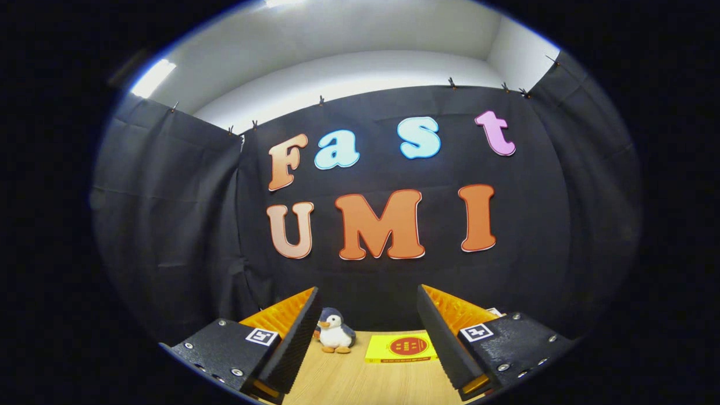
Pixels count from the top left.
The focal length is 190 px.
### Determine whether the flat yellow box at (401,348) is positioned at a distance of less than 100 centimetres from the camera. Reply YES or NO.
YES

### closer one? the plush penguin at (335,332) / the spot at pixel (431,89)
plush penguin at (335,332)

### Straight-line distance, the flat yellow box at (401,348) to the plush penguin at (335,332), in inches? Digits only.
9.3

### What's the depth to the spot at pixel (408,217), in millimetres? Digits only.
767

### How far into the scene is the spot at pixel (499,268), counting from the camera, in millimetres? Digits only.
614

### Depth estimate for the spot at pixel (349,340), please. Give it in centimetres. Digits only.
49.8

